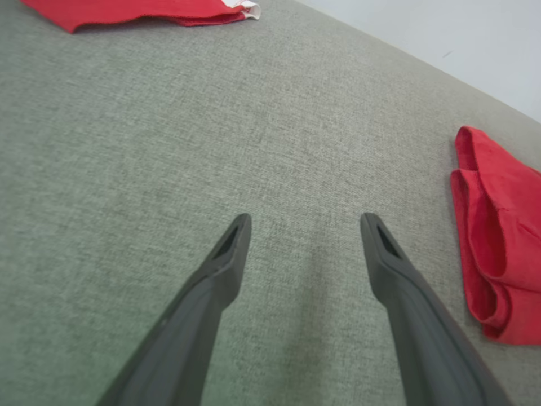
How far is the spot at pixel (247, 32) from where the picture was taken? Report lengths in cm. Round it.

21 centimetres from the camera.

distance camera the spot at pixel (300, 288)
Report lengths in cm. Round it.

I'd say 11 centimetres.

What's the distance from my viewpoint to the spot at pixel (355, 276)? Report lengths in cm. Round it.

I'd say 12 centimetres.

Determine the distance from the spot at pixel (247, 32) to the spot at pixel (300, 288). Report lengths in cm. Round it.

They're about 19 centimetres apart.

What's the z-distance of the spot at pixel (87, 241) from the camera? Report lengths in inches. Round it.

Maybe 4 inches.

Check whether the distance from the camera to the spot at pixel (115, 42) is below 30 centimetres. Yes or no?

Yes

